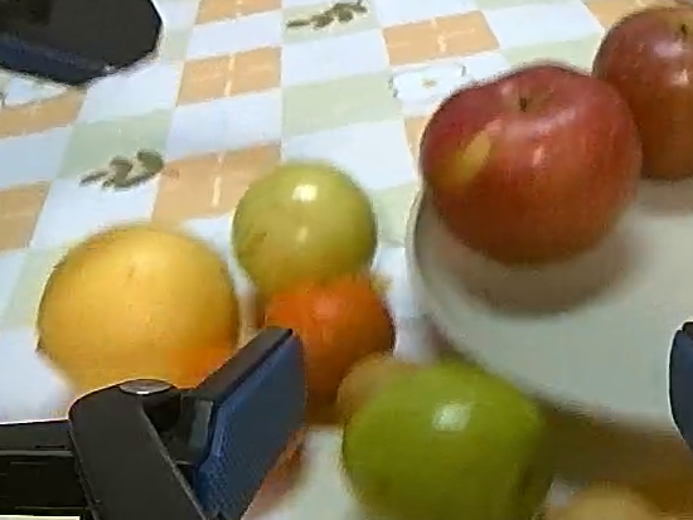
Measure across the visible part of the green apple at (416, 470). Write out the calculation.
Real size: about 4.8 cm
Edge pixels: (341, 468), (553, 476)
Size in pixels = sqrt((553 - 341)^2 + (476 - 468)^2) = 212 px
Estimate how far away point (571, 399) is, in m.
0.218
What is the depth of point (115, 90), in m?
0.478
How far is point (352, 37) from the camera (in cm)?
49.6
